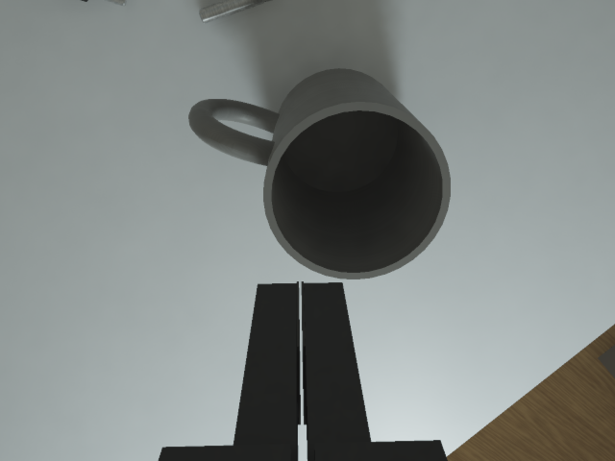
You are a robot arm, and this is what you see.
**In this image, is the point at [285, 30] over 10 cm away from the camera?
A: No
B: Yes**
B

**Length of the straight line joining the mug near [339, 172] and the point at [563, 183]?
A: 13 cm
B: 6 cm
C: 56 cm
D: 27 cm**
A

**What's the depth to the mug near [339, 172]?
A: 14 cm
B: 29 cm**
B

